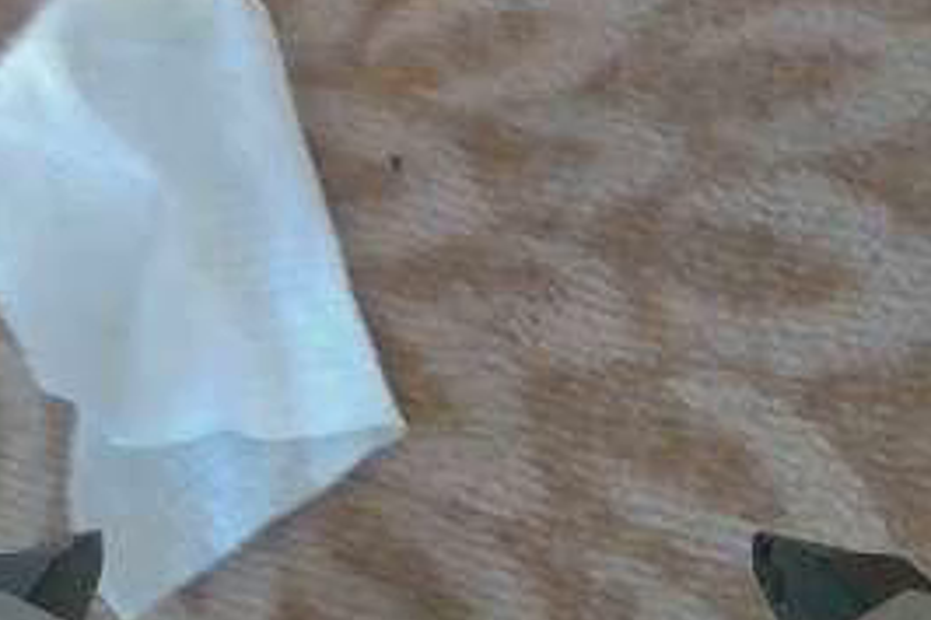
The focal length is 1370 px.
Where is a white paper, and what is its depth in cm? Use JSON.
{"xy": [120, 180], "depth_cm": 30.0}
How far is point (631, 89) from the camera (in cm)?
29.8
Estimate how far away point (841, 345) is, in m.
0.272
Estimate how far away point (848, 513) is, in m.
0.262
